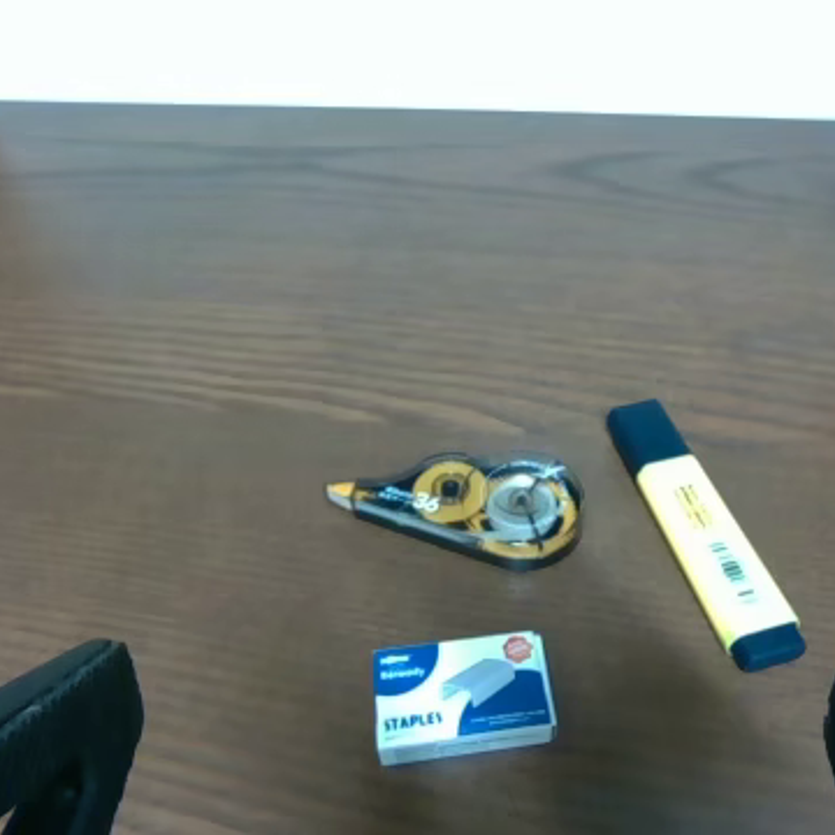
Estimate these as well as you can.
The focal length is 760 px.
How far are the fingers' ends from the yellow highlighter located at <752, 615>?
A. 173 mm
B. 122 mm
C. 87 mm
A.
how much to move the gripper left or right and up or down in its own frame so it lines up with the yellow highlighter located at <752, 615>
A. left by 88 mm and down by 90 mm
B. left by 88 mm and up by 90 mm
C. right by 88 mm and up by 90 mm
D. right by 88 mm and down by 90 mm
D.
